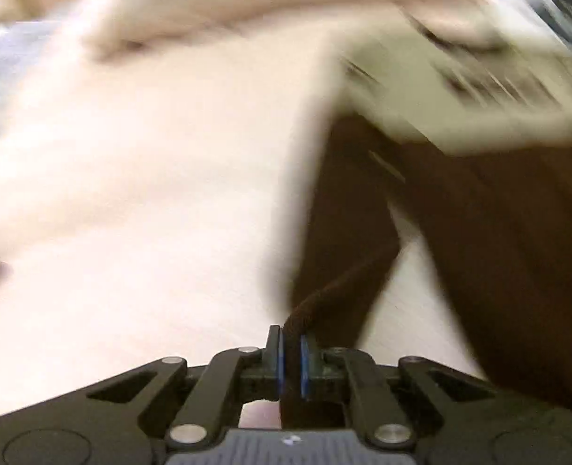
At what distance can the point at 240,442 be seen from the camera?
0.191ft

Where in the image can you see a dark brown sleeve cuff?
(300, 318)

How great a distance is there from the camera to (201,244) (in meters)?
0.26

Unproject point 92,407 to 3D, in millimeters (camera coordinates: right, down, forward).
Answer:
(-44, 39, 62)

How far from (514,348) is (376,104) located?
25.6 centimetres

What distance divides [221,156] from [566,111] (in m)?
0.40

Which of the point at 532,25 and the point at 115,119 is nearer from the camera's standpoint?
the point at 115,119

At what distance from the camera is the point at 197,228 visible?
0.27 m

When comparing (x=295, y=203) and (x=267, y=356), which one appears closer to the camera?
(x=267, y=356)

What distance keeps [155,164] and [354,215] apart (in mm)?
197

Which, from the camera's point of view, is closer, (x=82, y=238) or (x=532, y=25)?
(x=82, y=238)

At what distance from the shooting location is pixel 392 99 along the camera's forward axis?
0.33 meters

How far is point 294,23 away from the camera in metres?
0.47

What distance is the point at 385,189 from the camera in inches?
10.09

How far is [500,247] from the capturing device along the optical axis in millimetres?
214

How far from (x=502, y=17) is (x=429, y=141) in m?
0.49

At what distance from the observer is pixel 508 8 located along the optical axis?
50.6 centimetres

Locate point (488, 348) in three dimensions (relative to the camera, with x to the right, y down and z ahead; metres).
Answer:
(0.125, 0.070, 0.179)
